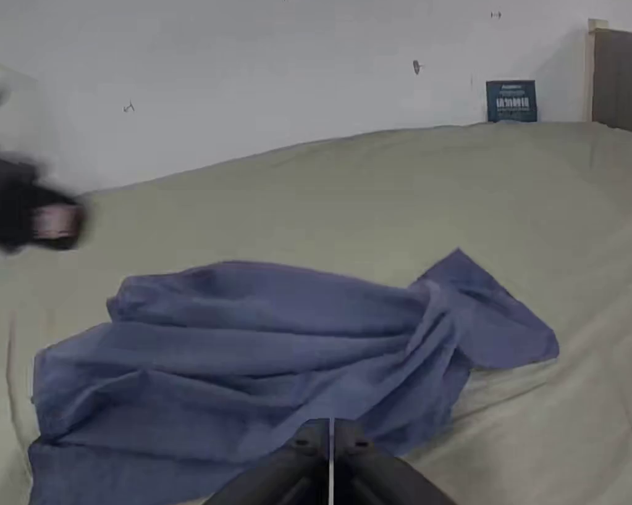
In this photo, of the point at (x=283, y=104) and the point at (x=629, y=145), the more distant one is the point at (x=283, y=104).
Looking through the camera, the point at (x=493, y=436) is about 242 mm away.
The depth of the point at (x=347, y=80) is 988 mm.
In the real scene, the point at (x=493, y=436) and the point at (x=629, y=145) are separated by 803 mm, point to point.
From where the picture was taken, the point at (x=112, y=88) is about 1040 mm away.
